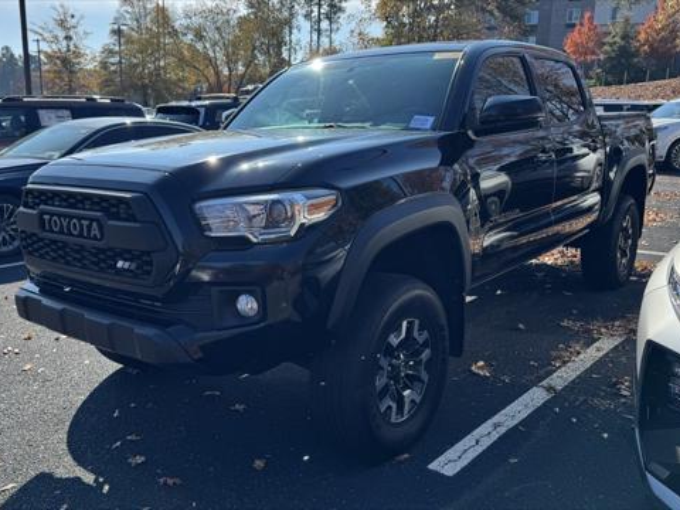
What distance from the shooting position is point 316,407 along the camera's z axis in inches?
117

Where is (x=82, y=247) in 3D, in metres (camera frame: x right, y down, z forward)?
(-1.17, -0.04, 2.99)

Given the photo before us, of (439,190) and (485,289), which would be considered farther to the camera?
(485,289)

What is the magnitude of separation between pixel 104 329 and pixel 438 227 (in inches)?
65.8

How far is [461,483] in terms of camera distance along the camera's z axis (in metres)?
3.06

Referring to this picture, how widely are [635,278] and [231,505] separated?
518 centimetres

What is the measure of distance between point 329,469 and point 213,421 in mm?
821

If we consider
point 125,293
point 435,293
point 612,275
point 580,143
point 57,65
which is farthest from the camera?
point 57,65

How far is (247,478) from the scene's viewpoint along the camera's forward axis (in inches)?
122

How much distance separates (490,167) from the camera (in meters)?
3.81

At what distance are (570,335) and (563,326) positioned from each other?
19 cm

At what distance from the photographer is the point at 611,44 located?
166 ft

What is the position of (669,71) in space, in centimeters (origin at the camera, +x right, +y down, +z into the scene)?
(2446, -1364, 5075)

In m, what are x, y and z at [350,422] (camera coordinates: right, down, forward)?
(0.05, 0.74, 2.94)

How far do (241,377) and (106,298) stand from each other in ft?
4.78

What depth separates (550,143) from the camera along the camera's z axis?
4.51 metres

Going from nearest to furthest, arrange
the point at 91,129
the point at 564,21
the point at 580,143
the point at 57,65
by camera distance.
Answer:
the point at 580,143
the point at 91,129
the point at 57,65
the point at 564,21

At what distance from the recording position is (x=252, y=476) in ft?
10.2

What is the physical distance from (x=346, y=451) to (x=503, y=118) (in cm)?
194

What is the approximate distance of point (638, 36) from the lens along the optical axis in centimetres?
5021

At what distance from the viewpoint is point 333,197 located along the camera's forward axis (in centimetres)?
279

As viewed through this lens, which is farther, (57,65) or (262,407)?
(57,65)
